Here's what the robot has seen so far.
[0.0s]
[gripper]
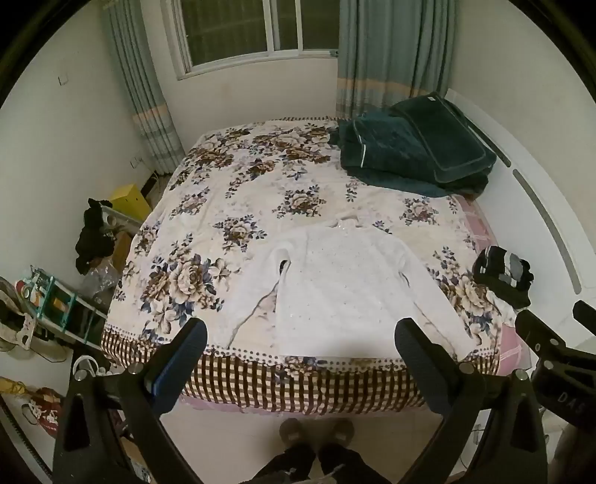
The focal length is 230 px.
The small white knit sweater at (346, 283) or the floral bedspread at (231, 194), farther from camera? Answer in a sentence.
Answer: The floral bedspread, it's more distant.
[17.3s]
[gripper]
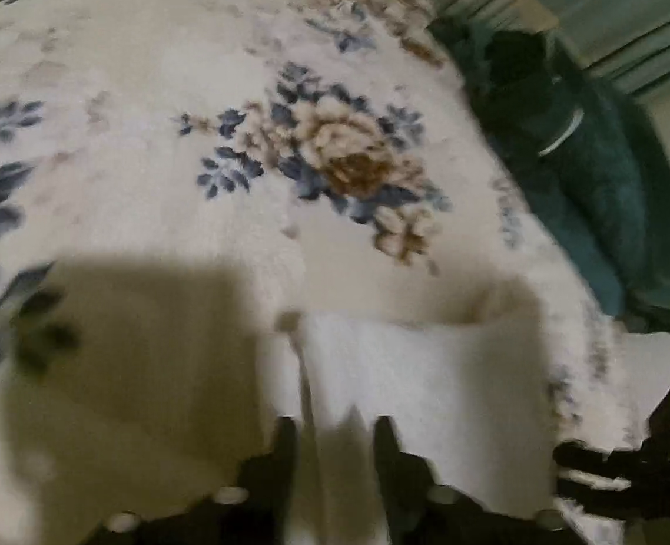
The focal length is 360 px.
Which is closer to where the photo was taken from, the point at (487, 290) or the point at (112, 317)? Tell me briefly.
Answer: Should be the point at (112, 317).
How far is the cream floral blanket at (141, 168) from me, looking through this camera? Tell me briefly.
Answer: Close to 6.2in.
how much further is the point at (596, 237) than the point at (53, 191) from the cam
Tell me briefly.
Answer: Around 15.2in, I think.
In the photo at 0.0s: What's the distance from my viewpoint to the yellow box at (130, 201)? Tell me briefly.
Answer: Looks like 52.9in.
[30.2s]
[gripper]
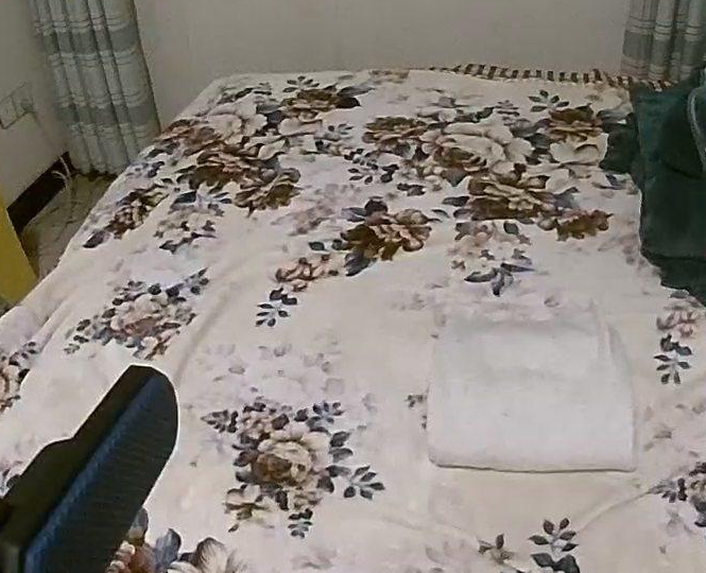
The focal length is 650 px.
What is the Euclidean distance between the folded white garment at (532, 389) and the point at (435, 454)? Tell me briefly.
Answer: About 5.9in, straight-line.
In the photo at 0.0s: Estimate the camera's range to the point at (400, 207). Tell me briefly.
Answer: Approximately 36.6in.
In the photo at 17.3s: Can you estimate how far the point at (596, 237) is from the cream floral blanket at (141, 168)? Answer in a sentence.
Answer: That's roughly 25.5in.
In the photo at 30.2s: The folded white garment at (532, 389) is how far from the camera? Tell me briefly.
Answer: 30.9in from the camera.
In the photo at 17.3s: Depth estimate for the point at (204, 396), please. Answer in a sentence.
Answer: It's 5.4in away.
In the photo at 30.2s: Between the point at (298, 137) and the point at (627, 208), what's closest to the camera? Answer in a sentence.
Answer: The point at (627, 208) is closer to the camera.
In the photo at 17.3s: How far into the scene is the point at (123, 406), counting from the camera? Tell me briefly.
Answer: Close to 4.5in.
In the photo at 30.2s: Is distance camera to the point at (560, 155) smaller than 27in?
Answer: No.
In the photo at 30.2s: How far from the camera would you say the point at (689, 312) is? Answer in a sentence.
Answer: It's 33.0in away.
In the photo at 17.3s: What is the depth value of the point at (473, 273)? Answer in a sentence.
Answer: I'd say 11.8in.
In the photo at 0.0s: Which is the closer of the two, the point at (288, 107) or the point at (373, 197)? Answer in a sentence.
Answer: It looks like the point at (373, 197) is nearer.
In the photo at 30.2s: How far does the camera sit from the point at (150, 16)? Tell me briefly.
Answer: Around 70.6in.
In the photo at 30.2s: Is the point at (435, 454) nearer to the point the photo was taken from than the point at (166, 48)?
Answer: Yes.
